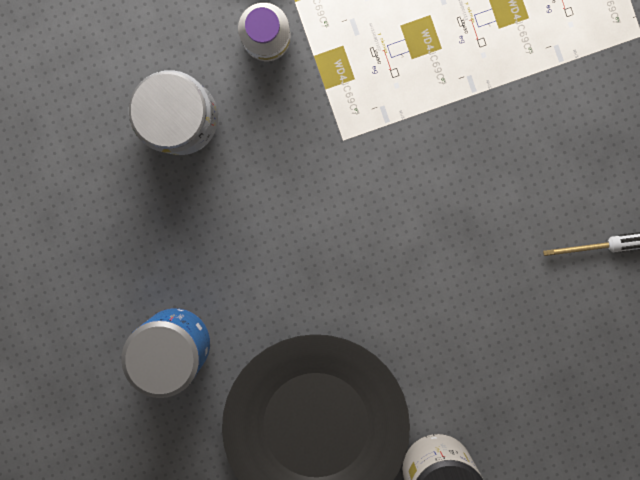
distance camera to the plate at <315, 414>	119.2 cm.
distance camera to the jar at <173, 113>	107.6 cm.
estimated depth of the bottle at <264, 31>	109.0 cm.
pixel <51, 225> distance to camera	118.9 cm.
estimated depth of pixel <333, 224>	118.9 cm.
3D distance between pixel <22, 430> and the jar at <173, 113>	35.1 cm.
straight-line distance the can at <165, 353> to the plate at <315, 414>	18.8 cm.
